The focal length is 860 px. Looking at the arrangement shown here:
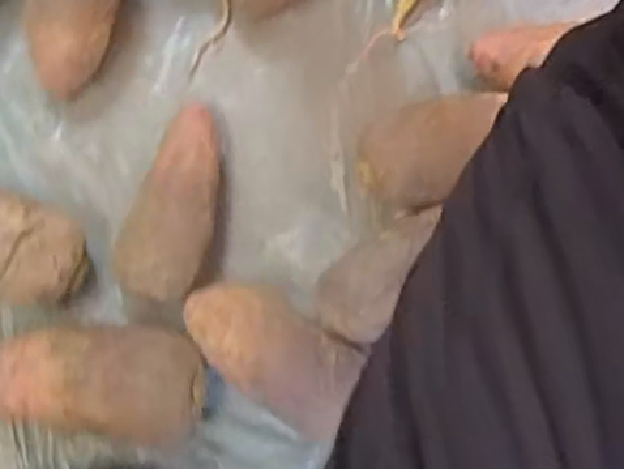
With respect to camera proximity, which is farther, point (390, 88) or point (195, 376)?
point (390, 88)

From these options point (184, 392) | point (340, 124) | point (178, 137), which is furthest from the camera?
point (340, 124)

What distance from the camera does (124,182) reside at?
683 millimetres

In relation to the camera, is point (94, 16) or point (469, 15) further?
point (469, 15)

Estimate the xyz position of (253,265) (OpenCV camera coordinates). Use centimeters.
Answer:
(-4.7, 2.5, 68.4)

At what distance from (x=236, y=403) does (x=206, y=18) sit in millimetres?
314

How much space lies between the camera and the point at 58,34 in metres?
0.640

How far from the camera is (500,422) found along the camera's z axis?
31.2 cm

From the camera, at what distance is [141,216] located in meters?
0.627

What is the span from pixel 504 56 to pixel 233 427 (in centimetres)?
35.3

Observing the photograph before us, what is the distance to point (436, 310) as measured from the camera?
319mm

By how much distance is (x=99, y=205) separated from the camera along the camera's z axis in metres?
0.678

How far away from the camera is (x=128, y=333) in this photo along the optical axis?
0.595 meters

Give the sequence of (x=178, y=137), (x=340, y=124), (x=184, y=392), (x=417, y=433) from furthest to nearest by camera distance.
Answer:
(x=340, y=124), (x=178, y=137), (x=184, y=392), (x=417, y=433)

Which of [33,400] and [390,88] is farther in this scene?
[390,88]

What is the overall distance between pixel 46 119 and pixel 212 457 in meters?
0.304

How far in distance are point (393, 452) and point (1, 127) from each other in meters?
0.494

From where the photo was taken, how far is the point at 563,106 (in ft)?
1.133

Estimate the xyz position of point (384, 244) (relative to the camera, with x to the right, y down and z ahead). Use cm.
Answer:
(5.2, 0.8, 63.2)

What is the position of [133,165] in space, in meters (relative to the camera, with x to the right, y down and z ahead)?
(-0.144, -0.056, 0.686)

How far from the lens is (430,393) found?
30.8 cm

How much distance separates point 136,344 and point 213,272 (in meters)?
0.114

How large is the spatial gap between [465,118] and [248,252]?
19.3 cm
